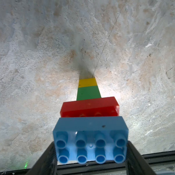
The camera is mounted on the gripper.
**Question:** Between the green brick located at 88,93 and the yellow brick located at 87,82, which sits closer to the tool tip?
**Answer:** The green brick

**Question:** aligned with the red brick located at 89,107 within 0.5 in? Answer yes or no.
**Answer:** No

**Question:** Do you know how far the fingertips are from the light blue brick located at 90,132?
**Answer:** About 0.9 in

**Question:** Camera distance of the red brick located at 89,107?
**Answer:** About 4.2 in

